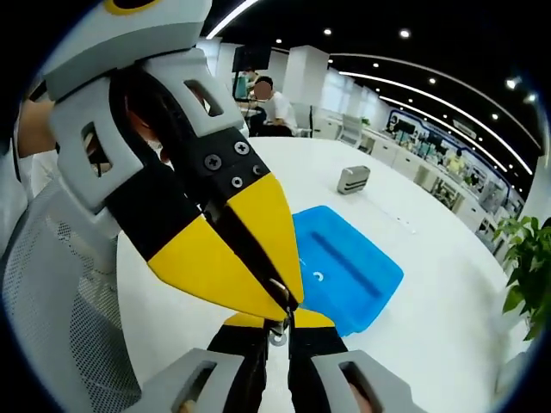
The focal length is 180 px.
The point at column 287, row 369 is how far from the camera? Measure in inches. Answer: 5.5 inches
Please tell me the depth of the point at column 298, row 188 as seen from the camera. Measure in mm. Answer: 438 millimetres
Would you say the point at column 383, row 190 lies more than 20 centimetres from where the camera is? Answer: yep
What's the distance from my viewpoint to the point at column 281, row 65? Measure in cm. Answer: 326.6 centimetres
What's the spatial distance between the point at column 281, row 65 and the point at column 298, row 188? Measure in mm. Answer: 4607 millimetres
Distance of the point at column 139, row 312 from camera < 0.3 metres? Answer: yep
